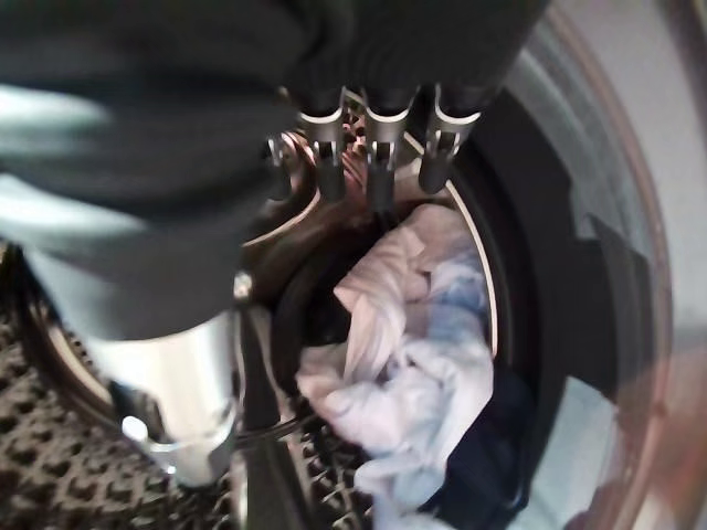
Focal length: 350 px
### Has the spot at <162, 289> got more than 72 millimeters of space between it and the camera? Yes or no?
No

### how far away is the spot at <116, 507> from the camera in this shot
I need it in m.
0.301

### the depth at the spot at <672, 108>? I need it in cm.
13.9

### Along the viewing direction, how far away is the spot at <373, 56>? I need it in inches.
2.4

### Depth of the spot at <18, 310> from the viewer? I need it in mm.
355

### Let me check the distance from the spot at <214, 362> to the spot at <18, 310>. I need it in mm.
412

